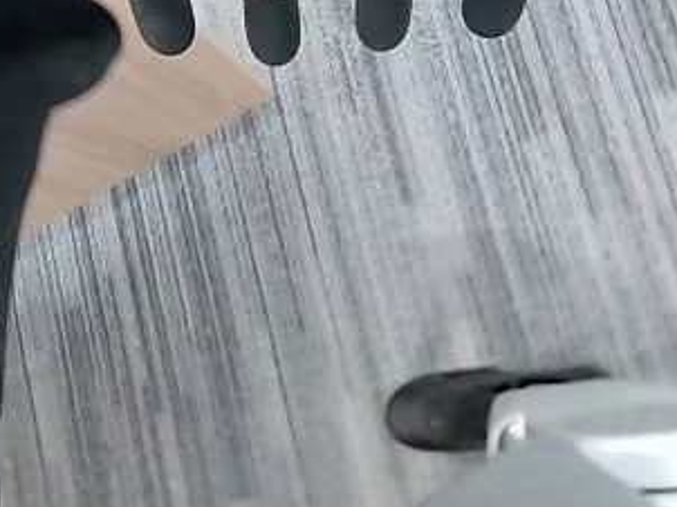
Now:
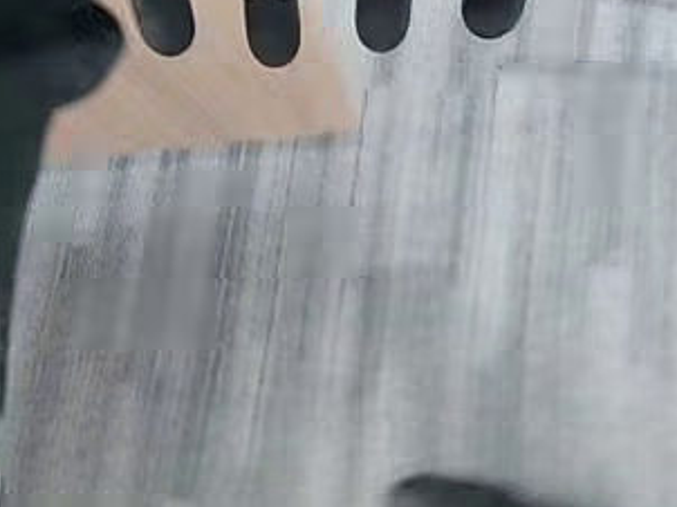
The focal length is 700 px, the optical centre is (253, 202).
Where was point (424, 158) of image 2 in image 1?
[343, 105]
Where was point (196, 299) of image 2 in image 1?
[192, 313]
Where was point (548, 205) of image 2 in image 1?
[467, 103]
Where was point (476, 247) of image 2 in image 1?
[419, 167]
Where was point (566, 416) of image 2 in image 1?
[554, 287]
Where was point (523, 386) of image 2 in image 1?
[506, 276]
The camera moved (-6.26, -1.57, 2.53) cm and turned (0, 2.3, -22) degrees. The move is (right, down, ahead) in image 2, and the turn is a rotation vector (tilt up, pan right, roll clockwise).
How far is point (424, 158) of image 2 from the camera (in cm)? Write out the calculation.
Same point in image 1: (343, 105)
Lens distortion: small
With the camera's turn undone = (343, 105) rotated by (0, -2.3, 22) degrees = (345, 141)
Shift in x = 345 - 424 = -79 px
Pixels from centre = 345 - 253 = 92 px
Depth = (focal length × move right - pixels from centre × move ahead) / shift = (700 × (-6.26) - 92 × 2.53) / (-79) = (-4382 - 232.76) / (-79) = -4614.76 / (-79) = 58.4 cm
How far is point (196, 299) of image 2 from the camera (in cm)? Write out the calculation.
Same point in image 1: (192, 313)
Lens distortion: small
With the camera's turn undone = (192, 313) rotated by (0, -2.3, 22) degrees = (127, 277)
Shift in x = 127 - 196 = -69 px
Pixels from centre = 127 - 253 = -126 px
Depth = (focal length × move right - pixels from centre × move ahead) / shift = (700 × (-6.26) - (-126) × 2.53) / (-69) = (-4382 - (-318.78)) / (-69) = -4063.22 / (-69) = 58.9 cm
